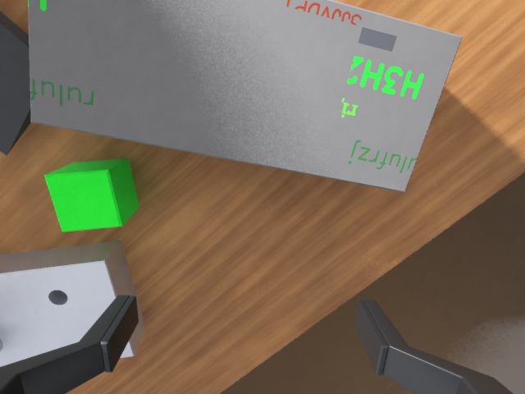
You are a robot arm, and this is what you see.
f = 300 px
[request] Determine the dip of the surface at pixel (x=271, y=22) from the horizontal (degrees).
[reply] 0
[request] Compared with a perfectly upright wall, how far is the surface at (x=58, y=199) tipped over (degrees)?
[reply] 89
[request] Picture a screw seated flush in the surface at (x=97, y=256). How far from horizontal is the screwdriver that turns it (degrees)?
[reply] 0
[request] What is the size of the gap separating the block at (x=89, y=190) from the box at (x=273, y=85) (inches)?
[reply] 0.7
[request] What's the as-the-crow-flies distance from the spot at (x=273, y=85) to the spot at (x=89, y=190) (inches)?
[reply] 4.0
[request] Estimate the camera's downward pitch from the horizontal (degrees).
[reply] 71
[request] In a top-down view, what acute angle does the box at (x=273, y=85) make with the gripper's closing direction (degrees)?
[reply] 10
